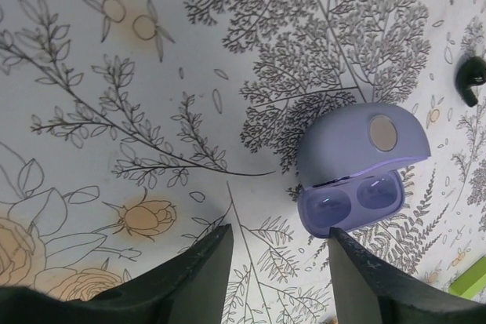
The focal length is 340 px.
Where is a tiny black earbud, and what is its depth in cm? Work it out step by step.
Location: (472, 76)
Endpoints: (457, 74), (480, 84)
Apparent span = √((480 − 457)² + (84 − 74)²) = 25 px
Physical span ≈ 1.4 cm
Distance from the camera = focal length × physical span / apparent span = 340 × 1.4 / 25 = 19.0 cm
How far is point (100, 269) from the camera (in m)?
0.129
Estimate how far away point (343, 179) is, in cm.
12.9
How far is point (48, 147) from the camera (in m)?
0.103
